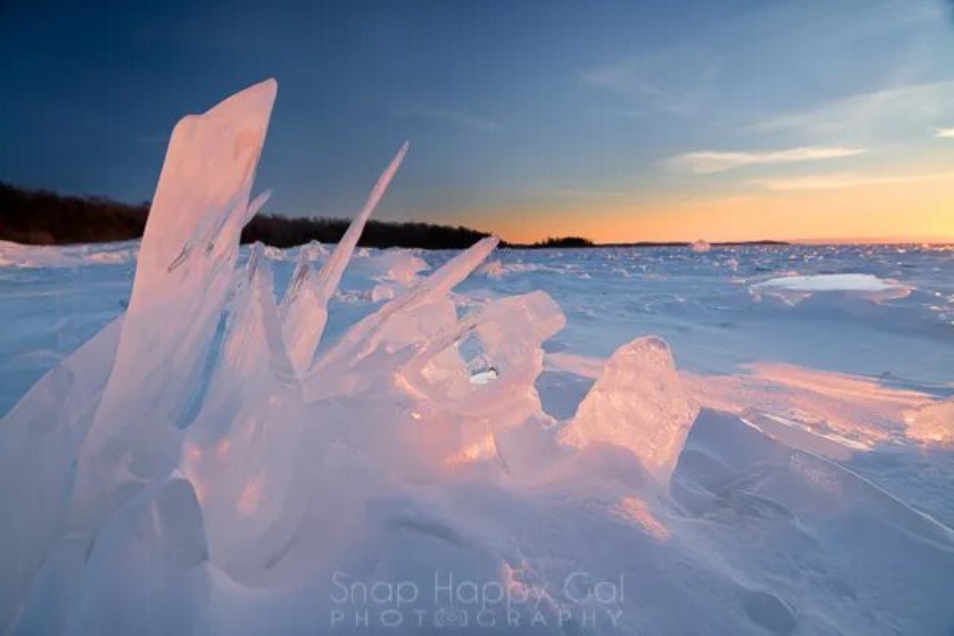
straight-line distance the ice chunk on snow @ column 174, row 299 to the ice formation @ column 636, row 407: 64.2 centimetres
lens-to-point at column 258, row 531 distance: 69.1 centimetres
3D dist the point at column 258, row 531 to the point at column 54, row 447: 24.6 centimetres
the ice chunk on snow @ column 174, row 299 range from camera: 75.0 centimetres
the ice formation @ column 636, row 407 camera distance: 90.7 centimetres
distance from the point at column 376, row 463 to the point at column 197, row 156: 42.7 centimetres
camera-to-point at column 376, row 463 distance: 79.6 centimetres
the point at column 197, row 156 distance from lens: 70.5 centimetres
